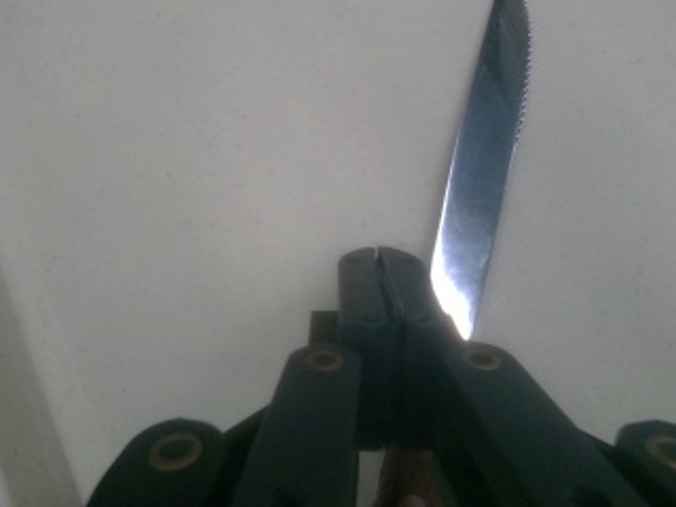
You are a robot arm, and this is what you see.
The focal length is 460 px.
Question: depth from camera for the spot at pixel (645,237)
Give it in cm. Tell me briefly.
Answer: About 12.0cm.

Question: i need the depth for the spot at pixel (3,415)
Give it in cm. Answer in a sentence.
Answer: It's roughly 10.9cm from the lens.

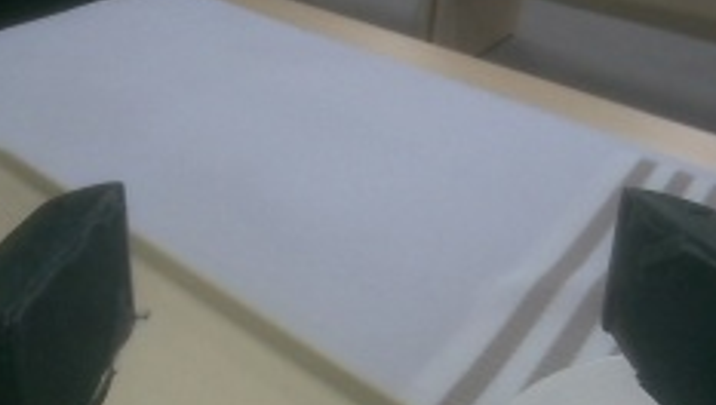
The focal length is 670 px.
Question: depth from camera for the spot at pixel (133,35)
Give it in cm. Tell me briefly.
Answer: About 57.5cm.

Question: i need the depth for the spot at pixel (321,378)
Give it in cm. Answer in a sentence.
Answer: It's roughly 28.6cm from the lens.

